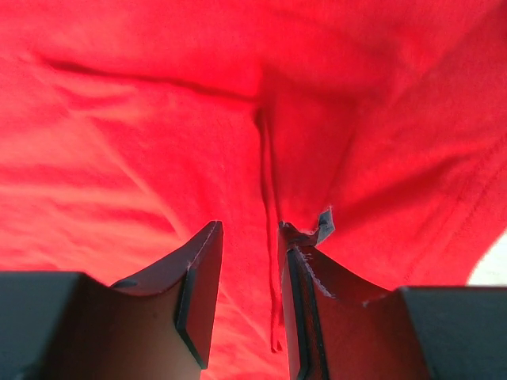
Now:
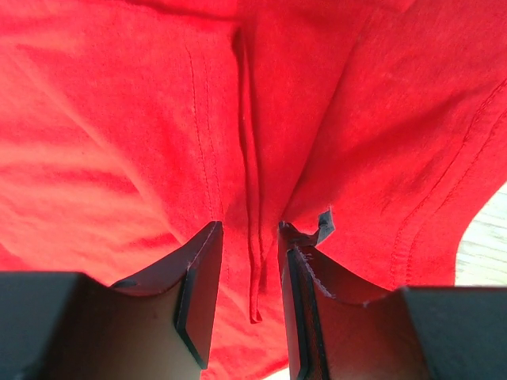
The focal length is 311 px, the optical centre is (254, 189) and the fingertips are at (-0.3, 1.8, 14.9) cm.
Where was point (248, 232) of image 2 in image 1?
[269, 269]
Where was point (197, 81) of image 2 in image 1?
[226, 145]
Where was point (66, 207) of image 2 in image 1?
[113, 239]
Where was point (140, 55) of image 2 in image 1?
[182, 124]
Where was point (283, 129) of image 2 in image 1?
[299, 185]
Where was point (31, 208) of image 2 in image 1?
[85, 239]
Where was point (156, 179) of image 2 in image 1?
[190, 221]
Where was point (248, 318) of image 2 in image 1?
[269, 348]
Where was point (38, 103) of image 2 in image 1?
[97, 156]
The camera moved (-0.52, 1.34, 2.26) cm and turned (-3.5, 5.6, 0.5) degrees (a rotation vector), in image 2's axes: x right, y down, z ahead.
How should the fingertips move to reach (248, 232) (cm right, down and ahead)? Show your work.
Same point in image 1: (269, 269)
Lens distortion: small
Without the rotation = (269, 269) rotated by (3.5, -5.6, -0.5) degrees = (239, 249)
Parallax in y = 249 − 232 = 17 px
Pixels from centre = 249 − 189 = 60 px
Depth = (focal length × move down − pixels from centre × move ahead) / parallax = (311 × 1.34 − 60 × 2.26) / 17 = (416.74 − 135.6) / 17 = 281.14 / 17 = 16.5 cm
Right of the camera = (x − centre x) × depth / focal length = (248 − 254) × 16.5 / 311 = -0.3 cm
Down from the camera = (y − centre y) × depth / focal length = (232 − 189) × 16.5 / 311 = 2.3 cm
From the fingertips = (right, down, depth) − fingertips = (-0.3, 2.3, 16.5) − (-0.3, 1.8, 14.9) = (0.0, 0.5, 1.6) cm
Between the fingers? maybe
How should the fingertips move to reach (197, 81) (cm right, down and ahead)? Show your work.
Same point in image 1: (226, 145)
Lens distortion: small
Without the rotation = (226, 145) rotated by (3.5, -5.6, -0.5) degrees = (194, 125)
Parallax in y = 125 − 81 = 44 px
Pixels from centre = 125 − 189 = -64 px
Depth = (focal length × move down − pixels from centre × move ahead) / parallax = (311 × 1.34 − (-64) × 2.26) / 44 = (416.74 − (-144.64)) / 44 = 561.38 / 44 = 12.8 cm
Right of the camera = (x − centre x) × depth / focal length = (197 − 254) × 12.8 / 311 = -2.3 cm
Down from the camera = (y − centre y) × depth / focal length = (81 − 189) × 12.8 / 311 = -4.4 cm
From the fingertips = (right, down, depth) − fingertips = (-2.3, -4.4, 12.8) − (-0.3, 1.8, 14.9) = (-2.0, -6.2, -2.1) cm
Between the fingers? no
